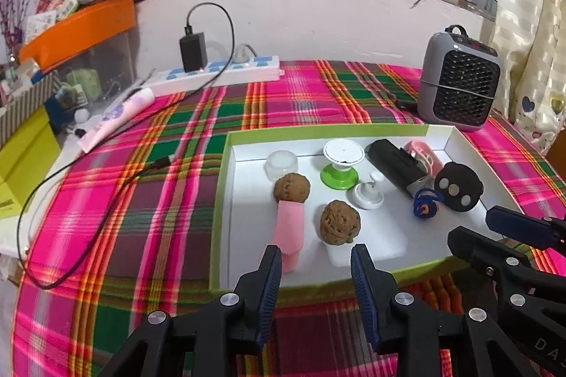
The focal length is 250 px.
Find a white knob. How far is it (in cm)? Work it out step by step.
Pixel: (368, 192)
Opposite edges: (364, 182), (382, 202)
Size in pixels = √((382 − 364)² + (202 − 182)²) = 27 px
Actual size ≈ 2.2 cm
Depth = focal length × actual size / size in pixels = 250 × 2.2 / 27 = 20.4 cm
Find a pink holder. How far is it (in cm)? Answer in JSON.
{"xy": [422, 154], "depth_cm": 22.8}
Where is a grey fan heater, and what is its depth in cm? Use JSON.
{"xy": [458, 80], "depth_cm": 25.0}
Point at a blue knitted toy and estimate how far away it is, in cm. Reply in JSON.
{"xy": [425, 205], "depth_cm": 18.2}
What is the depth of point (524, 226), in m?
0.117
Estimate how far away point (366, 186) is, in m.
0.188
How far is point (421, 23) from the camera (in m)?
0.472
